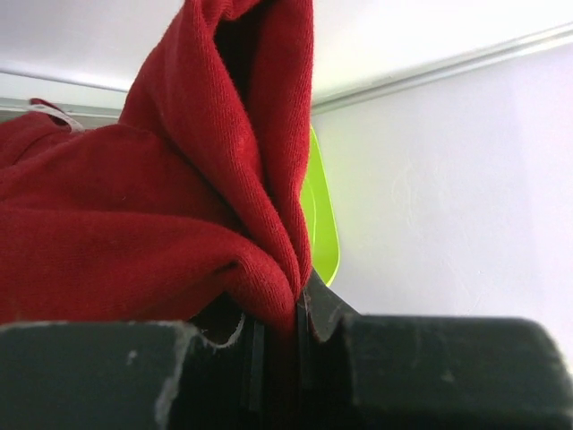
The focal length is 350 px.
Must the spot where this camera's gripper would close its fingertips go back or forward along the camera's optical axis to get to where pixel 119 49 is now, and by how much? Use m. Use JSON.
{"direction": "forward", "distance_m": 0.150}

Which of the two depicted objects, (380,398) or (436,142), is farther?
(436,142)

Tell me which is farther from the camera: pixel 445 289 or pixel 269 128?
pixel 445 289

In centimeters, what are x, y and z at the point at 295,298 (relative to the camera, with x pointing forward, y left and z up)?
(9.2, -0.2, -2.1)

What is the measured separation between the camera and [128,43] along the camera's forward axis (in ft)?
0.967

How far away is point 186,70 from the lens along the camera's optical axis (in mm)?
93

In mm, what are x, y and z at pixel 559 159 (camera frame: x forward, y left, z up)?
(672, -526, 112)

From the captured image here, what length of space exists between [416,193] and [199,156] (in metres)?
0.755

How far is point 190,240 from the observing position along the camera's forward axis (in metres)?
0.095

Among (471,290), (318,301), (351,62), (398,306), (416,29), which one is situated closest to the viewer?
(318,301)

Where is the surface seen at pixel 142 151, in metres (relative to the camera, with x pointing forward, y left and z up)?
(0.118, 0.049, 0.022)

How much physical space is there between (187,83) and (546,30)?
0.758m

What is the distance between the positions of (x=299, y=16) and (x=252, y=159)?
1.73 inches

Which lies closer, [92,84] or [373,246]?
[92,84]

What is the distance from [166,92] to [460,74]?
2.465 feet

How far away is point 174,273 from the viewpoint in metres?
0.093

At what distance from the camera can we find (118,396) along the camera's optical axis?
0.030 meters

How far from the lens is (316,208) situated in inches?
34.11

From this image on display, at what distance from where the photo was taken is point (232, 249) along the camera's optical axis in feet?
0.292

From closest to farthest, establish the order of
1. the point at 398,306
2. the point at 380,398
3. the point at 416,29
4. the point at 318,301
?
the point at 380,398, the point at 318,301, the point at 416,29, the point at 398,306

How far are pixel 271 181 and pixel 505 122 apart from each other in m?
0.754

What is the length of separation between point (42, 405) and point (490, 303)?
0.893 metres

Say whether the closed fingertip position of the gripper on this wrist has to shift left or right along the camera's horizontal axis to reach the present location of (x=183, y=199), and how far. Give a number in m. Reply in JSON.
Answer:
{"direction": "left", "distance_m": 0.029}

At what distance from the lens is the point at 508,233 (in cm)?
73.2

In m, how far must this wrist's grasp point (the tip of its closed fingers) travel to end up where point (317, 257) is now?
0.697

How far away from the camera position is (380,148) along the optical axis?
2.613 feet

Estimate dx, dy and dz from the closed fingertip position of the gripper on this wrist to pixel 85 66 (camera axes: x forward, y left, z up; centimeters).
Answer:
(16.1, 17.7, 15.2)
